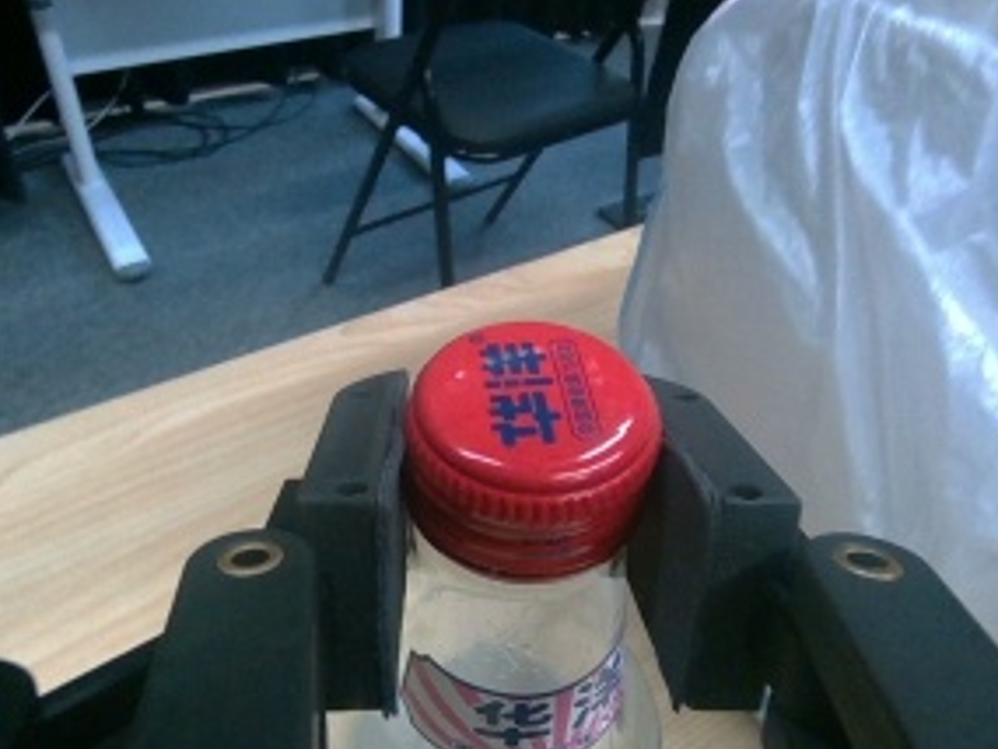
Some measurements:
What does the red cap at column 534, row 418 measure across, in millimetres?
28 mm
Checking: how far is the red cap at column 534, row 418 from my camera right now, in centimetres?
8.8 cm
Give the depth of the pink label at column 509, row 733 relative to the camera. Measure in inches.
3.8 in
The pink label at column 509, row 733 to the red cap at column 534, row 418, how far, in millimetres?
41 mm
